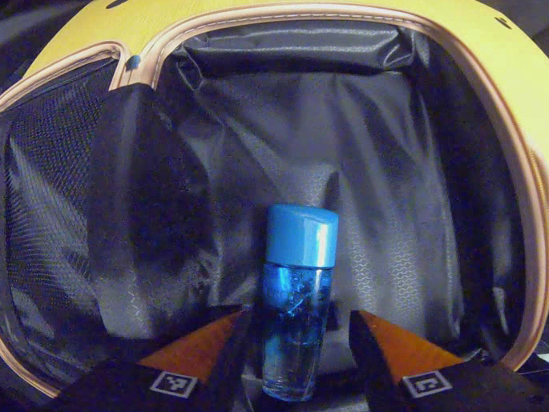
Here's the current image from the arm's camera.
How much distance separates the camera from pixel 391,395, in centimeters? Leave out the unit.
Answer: 5.9
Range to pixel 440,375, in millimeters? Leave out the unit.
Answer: 56
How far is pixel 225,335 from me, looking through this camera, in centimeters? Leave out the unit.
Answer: 11.4
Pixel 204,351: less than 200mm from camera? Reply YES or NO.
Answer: YES
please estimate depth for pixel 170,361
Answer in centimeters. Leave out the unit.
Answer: 8.2
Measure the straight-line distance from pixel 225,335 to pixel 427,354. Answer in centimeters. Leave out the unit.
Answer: 9.6
